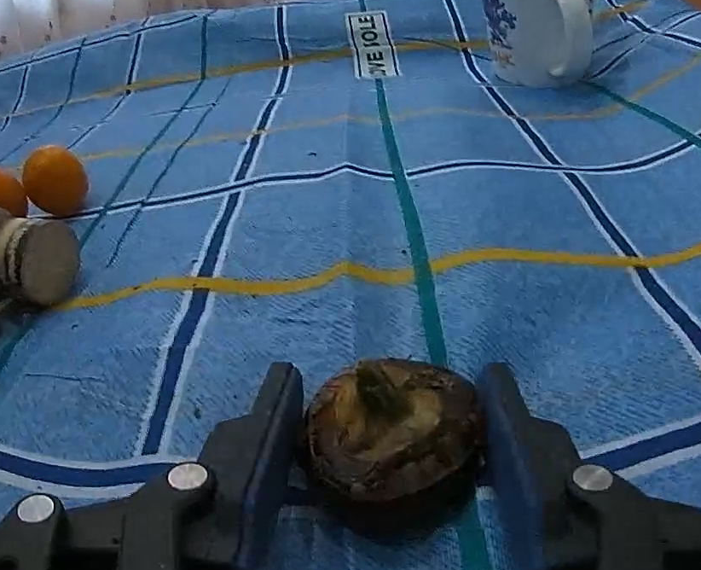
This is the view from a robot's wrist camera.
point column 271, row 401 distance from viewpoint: 10 centimeters
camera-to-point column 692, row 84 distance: 25 centimeters
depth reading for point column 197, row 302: 17 centimeters
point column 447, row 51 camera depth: 41 centimeters
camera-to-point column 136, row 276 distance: 19 centimeters
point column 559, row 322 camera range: 14 centimeters
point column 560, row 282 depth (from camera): 16 centimeters
